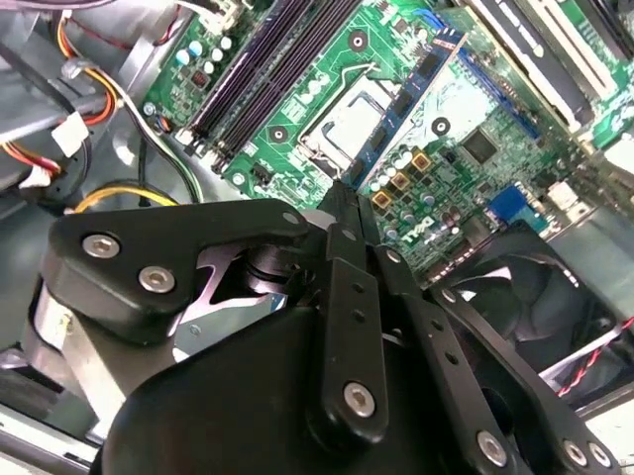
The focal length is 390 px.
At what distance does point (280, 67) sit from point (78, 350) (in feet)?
0.675

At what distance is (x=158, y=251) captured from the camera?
0.079 m

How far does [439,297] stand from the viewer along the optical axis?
11.7cm

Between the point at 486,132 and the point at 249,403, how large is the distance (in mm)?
245

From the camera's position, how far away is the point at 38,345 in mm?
80

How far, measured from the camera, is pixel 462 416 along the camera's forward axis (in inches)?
2.71

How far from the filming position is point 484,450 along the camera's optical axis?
6.4 cm

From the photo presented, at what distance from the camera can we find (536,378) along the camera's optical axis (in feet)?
0.322

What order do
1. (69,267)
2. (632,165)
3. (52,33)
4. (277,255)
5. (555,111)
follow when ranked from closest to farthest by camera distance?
(69,267) < (277,255) < (555,111) < (52,33) < (632,165)

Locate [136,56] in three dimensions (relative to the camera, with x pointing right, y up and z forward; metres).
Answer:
(-0.112, 0.111, 0.242)

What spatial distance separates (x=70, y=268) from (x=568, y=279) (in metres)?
0.200

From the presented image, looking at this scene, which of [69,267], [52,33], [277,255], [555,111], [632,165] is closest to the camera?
[69,267]

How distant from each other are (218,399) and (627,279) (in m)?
0.210

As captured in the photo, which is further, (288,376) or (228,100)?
(228,100)

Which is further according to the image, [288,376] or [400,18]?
[400,18]

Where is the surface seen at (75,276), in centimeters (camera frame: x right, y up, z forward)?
(-4.2, -0.7, 6.7)

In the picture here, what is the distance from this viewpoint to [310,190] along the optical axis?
278 millimetres

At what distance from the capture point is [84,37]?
0.246 meters

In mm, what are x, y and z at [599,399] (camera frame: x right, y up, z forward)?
(113, -65, 154)

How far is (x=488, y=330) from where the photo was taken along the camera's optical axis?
113mm

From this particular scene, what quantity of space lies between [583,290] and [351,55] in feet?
0.578

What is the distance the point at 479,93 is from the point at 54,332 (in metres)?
0.250
